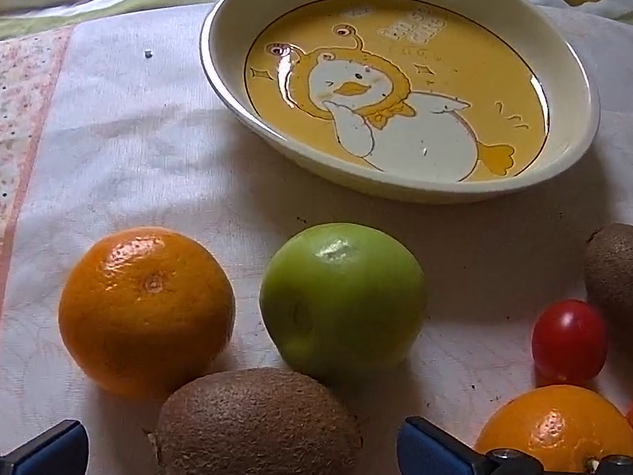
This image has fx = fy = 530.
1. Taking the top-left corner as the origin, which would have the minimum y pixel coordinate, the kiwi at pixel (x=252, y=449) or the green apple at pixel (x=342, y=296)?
the green apple
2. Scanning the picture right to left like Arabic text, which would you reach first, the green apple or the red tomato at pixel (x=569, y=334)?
the red tomato
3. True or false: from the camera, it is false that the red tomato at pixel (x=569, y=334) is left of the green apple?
true
